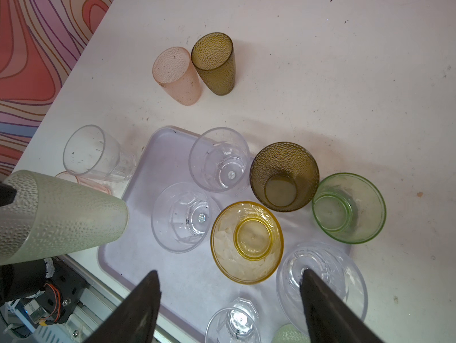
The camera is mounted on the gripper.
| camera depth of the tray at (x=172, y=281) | 12.4 in. |
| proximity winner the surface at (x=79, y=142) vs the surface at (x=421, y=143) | The surface at (x=421, y=143). |
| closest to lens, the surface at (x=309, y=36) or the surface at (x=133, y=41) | The surface at (x=309, y=36). |
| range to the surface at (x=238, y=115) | 14.4 in. |
